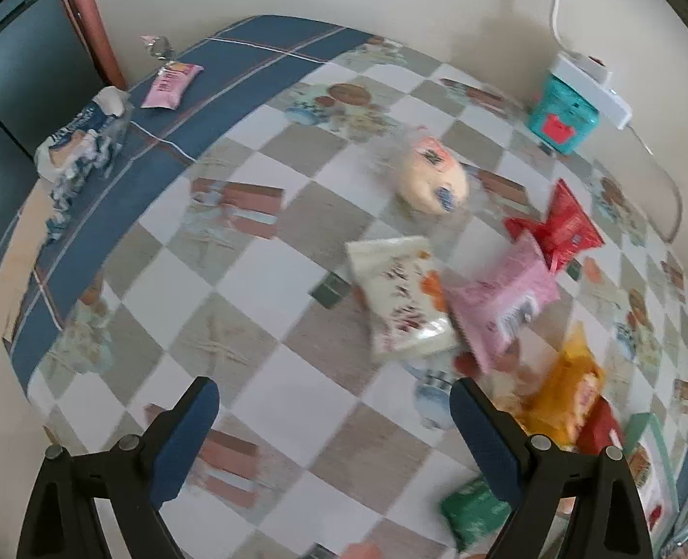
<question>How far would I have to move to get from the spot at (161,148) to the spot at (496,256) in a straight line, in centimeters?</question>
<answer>About 35.3 cm</answer>
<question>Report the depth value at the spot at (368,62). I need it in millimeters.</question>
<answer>About 328 mm</answer>
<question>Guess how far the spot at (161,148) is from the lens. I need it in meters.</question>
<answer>About 0.260 m</answer>
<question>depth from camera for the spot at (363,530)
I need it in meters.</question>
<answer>About 0.153 m</answer>
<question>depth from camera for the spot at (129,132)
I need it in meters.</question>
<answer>About 0.273 m</answer>
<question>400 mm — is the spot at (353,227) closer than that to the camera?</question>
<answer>Yes</answer>
